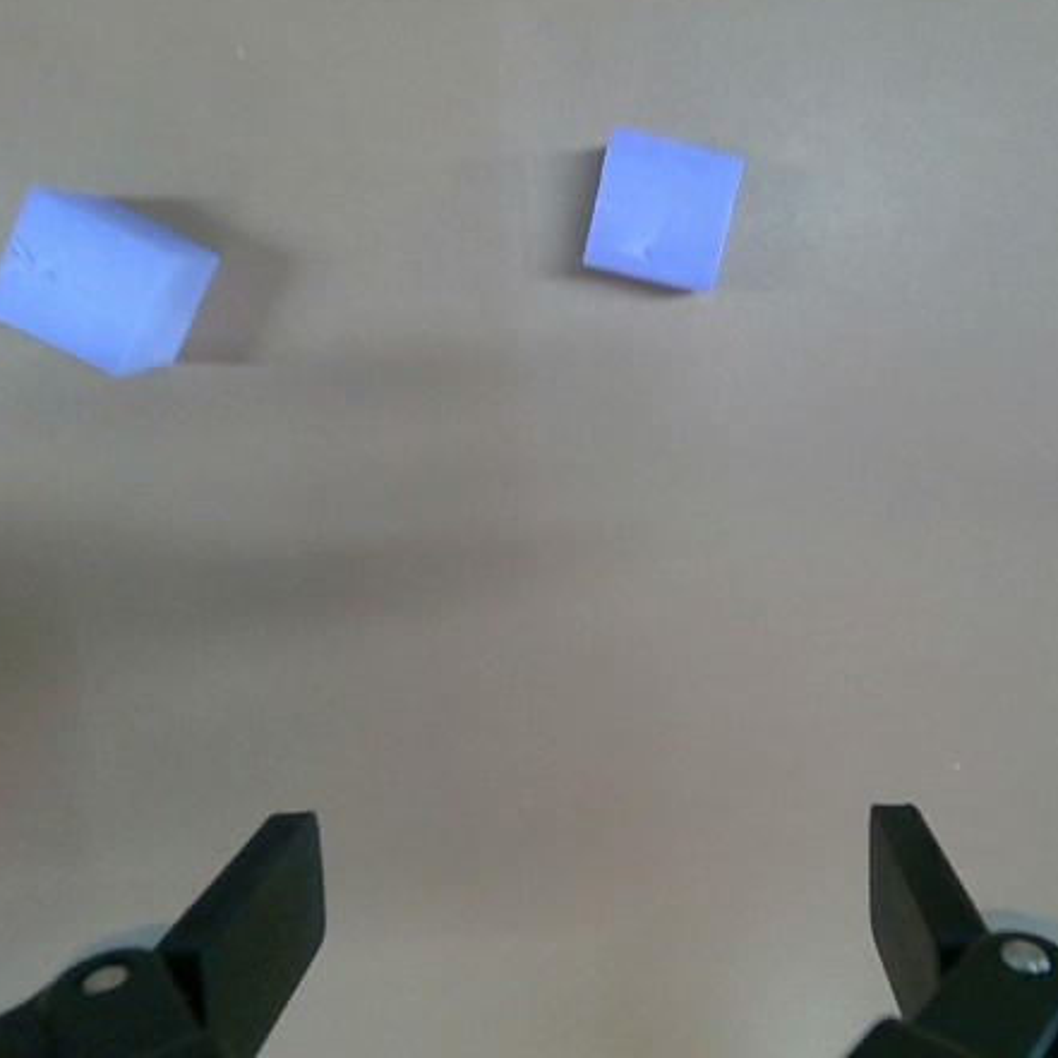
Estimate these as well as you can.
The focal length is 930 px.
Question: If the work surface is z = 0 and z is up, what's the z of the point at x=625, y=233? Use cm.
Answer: It's 5.7 centimeters up.

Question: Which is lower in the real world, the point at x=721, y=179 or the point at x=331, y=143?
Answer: The point at x=331, y=143 is lower.

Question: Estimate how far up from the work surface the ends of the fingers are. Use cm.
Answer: I'd estimate 33.4 centimeters.

